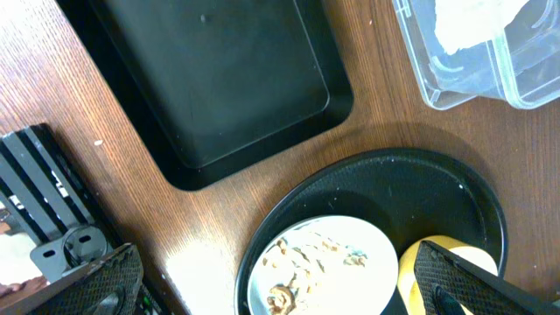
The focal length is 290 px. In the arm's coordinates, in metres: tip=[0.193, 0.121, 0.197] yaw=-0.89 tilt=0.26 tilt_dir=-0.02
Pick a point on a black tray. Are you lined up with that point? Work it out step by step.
Black tray: at (222, 69)
Going straight down, the gripper lands at: (245, 139)
Offset right in the image ≈ -0.020 m
Offset up in the image ≈ 0.069 m
Image right, in the arm's axes = (cos(yaw), sin(yaw)) = (cos(-0.89), sin(-0.89)) = (0.629, -0.777)
Image up, in the arm's axes = (-sin(yaw), cos(yaw)) = (0.777, 0.629)
Move = offset right · image right + offset up · image up = -0.020 · (0.629, -0.777) + 0.069 · (0.777, 0.629) = (0.041, 0.059) m
Goal = tip + move = (0.193, 0.121) + (0.041, 0.059) = (0.234, 0.180) m
Distance to move = √(0.041² + 0.059²) = 0.072 m
Lined up (within 0.02 m)? 0.072 ≥ 0.02, so no
